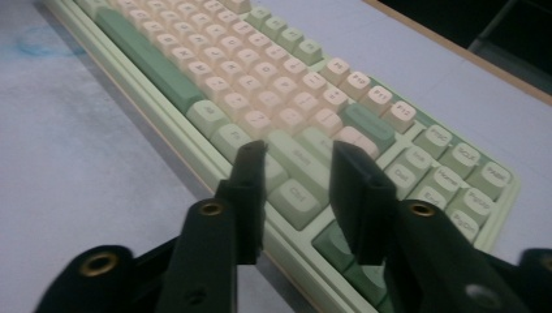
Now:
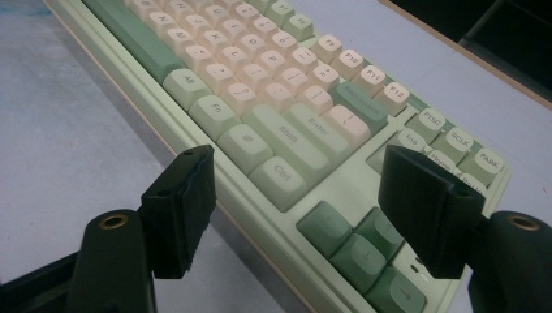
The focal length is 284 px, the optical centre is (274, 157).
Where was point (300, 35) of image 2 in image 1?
[309, 60]
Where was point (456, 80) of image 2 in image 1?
[466, 89]
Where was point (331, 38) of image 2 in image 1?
[339, 61]
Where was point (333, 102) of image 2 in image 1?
[343, 123]
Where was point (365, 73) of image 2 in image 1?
[372, 94]
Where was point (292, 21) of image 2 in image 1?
[301, 47]
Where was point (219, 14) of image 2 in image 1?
[234, 45]
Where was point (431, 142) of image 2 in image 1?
[438, 158]
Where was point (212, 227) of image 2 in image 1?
hidden
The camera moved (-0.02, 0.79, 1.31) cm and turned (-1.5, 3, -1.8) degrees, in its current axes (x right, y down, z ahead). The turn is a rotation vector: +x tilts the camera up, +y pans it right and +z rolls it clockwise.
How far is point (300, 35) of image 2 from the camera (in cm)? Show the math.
In image 1: (309, 60)
Lens distortion: small
Corrected for the turn = (309, 60) rotated by (1.5, -3, 1.8) degrees = (297, 53)
Parallax in y = 53 - 35 = 18 px
Pixels from centre = 53 - 157 = -104 px
Depth = (focal length · move down - pixels from centre · move ahead) / parallax = (284 · 0.79 - (-104) · 1.31) / 18 = (224.36 - (-136.24)) / 18 = 360.6 / 18 = 20.0 cm
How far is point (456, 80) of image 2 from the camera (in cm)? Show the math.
In image 1: (466, 89)
Lens distortion: small
Corrected for the turn = (466, 89) rotated by (1.5, -3, 1.8) degrees = (448, 89)
Parallax in y = 89 - 80 = 9 px, too small to triangulate
Estimated depth ≈ 30.9 cm
